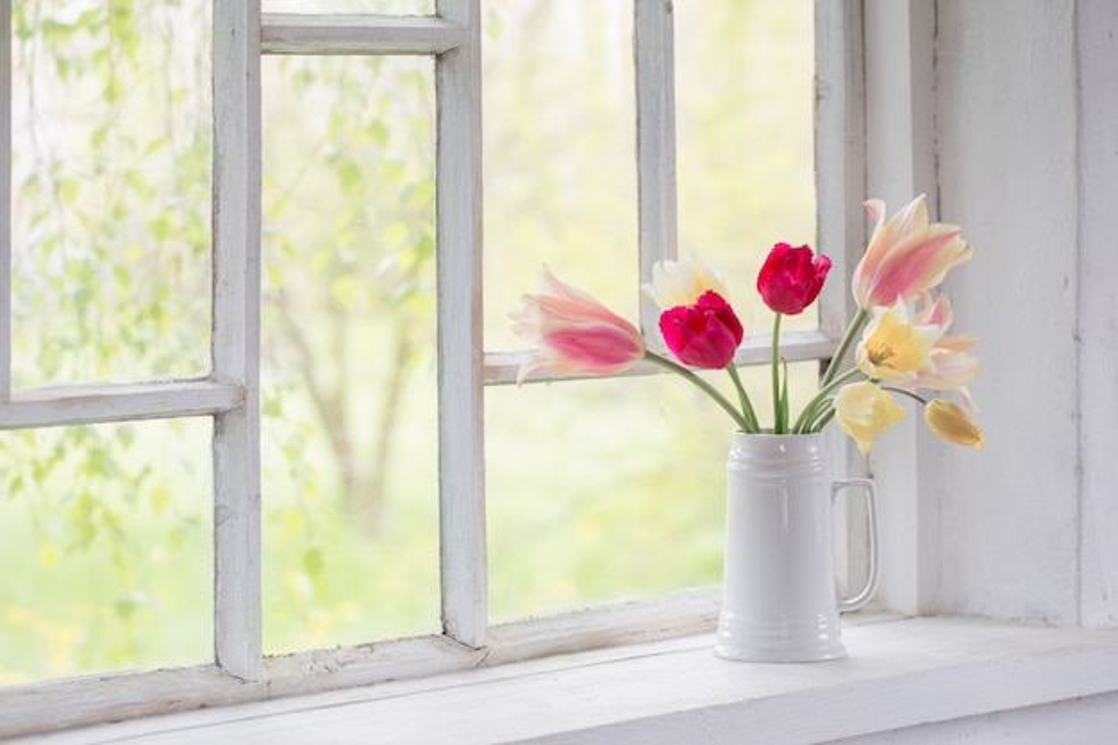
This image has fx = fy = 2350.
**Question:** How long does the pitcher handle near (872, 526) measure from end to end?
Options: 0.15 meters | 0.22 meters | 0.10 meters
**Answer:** 0.10 meters

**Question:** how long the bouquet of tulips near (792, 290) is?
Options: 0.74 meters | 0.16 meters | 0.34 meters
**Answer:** 0.34 meters

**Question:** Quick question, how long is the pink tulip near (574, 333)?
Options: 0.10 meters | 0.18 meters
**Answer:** 0.10 meters

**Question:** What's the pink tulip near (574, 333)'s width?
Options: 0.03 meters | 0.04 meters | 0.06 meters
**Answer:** 0.06 meters

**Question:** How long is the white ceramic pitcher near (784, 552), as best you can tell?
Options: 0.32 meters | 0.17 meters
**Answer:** 0.17 meters

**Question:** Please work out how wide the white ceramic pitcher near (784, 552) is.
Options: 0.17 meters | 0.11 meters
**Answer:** 0.11 meters

